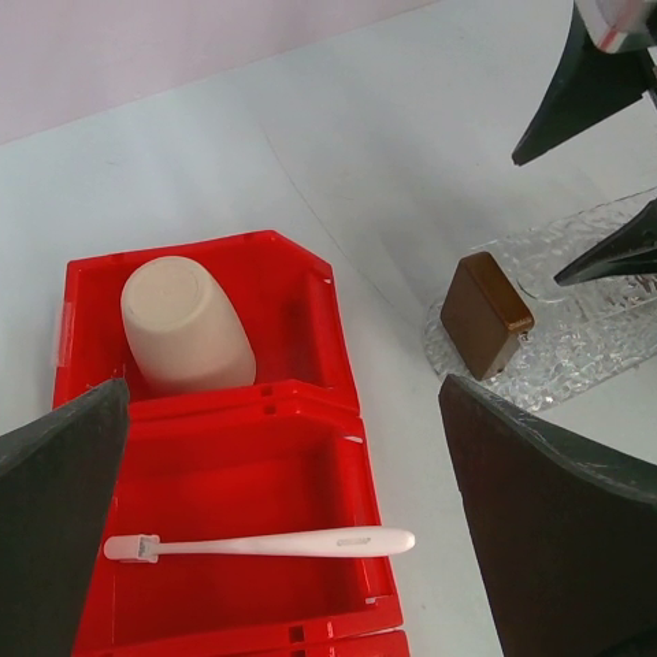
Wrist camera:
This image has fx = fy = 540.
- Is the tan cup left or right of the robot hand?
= left
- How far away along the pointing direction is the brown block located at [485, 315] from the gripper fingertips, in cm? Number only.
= 14.2
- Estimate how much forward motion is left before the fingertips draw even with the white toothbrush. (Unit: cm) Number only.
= 1.1
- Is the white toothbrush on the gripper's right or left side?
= right
